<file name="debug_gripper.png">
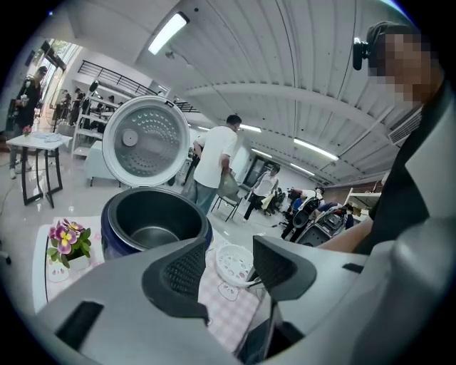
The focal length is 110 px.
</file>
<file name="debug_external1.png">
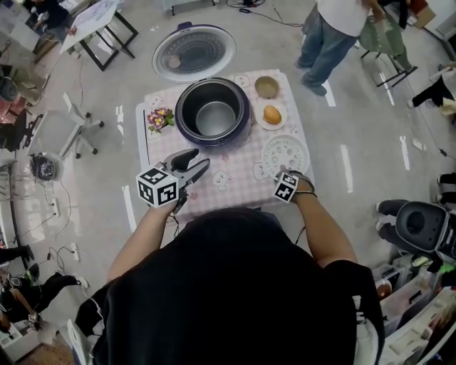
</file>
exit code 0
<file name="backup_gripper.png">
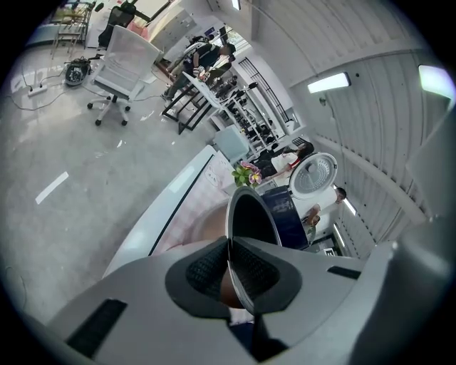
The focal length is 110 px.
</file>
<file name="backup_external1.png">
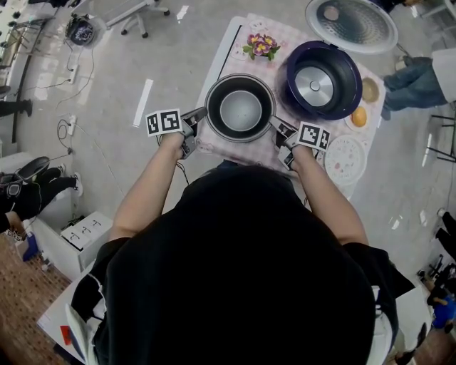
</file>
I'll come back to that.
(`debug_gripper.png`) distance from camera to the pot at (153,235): 0.3 m.
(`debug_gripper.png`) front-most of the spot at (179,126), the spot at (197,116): The spot at (179,126).
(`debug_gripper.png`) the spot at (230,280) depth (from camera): 0.3 m.
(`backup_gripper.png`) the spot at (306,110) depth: 2.6 m.
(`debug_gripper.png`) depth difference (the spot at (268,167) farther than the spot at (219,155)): 3.4 m.
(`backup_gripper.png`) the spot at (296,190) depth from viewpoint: 0.5 m.
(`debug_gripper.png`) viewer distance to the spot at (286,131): 2.9 m.
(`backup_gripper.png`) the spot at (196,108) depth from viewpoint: 2.6 m.
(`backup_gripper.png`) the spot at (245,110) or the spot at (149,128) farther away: The spot at (245,110).
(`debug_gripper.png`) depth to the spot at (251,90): 1.8 m.
